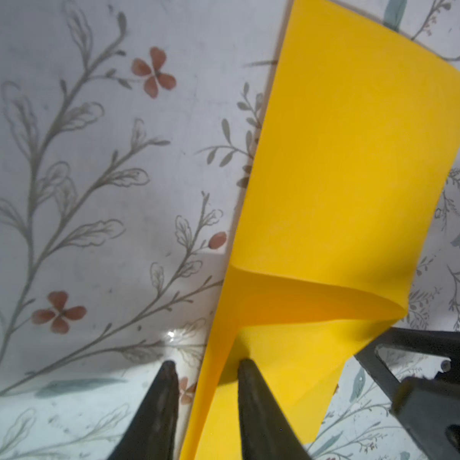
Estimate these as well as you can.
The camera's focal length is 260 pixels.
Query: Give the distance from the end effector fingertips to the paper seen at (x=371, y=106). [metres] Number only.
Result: 0.119
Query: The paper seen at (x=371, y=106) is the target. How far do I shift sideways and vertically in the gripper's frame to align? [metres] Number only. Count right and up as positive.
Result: 0.068, 0.082
